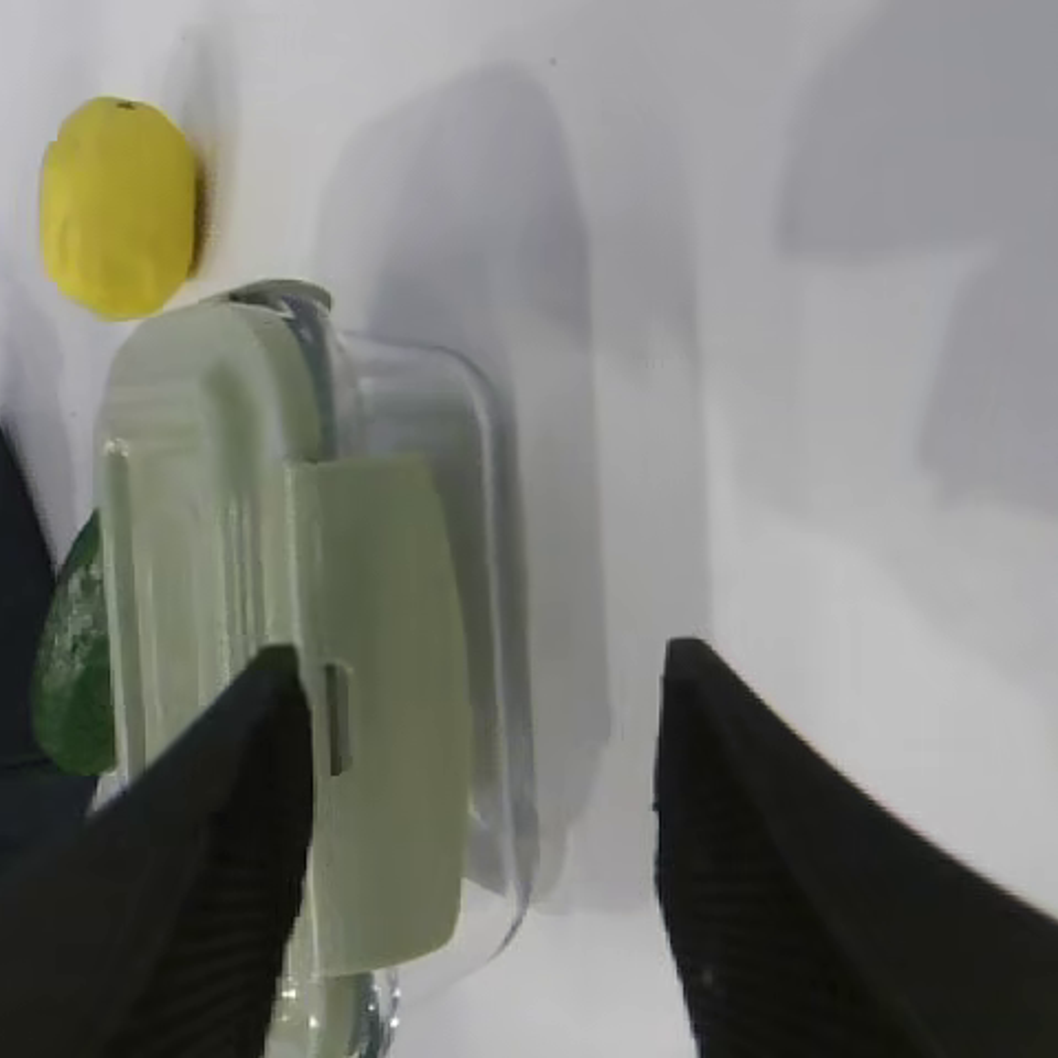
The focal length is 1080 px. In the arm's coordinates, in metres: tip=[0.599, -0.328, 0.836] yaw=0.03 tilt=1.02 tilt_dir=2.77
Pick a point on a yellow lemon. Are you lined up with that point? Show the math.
Yellow lemon: at (120, 166)
Spot straight below the gripper: (823, 646)
Gap right in the picture ≈ -0.220 m
Gap up in the picture ≈ 0.101 m
Picture right, in the arm's axes = (cos(yaw), sin(yaw)) = (cos(0.03), sin(0.03)) = (1.000, 0.030)
Picture up, in the arm's axes = (-sin(yaw), cos(yaw)) = (-0.030, 1.000)
Move = gap right × picture right + gap up × picture up = -0.220 × (1.000, 0.030) + 0.101 × (-0.030, 1.000) = (-0.223, 0.094) m
Target = tip + move = (0.599, -0.328) + (-0.223, 0.094) = (0.376, -0.234) m
Length of the move = √((-0.223)² + 0.094²) = 0.242 m
Lined up (within 0.02 m)? 0.242 ≥ 0.02, so no
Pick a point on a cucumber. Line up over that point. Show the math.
Cucumber: at (71, 688)
Spot straight below the gripper: (823, 646)
Gap right in the picture ≈ -0.280 m
Gap up in the picture ≈ -0.064 m
Picture right, in the arm's axes = (cos(yaw), sin(yaw)) = (cos(0.03), sin(0.03)) = (1.000, 0.030)
Picture up, in the arm's axes = (-sin(yaw), cos(yaw)) = (-0.030, 1.000)
Move = gap right × picture right + gap up × picture up = -0.280 × (1.000, 0.030) + (-0.064) × (-0.030, 1.000) = (-0.278, -0.072) m
Target = tip + move = (0.599, -0.328) + (-0.278, -0.072) = (0.321, -0.400) m
Length of the move = √((-0.278)² + (-0.072)²) = 0.287 m
Lined up before the move (within 0.02 m)? 0.287 ≥ 0.02, so no
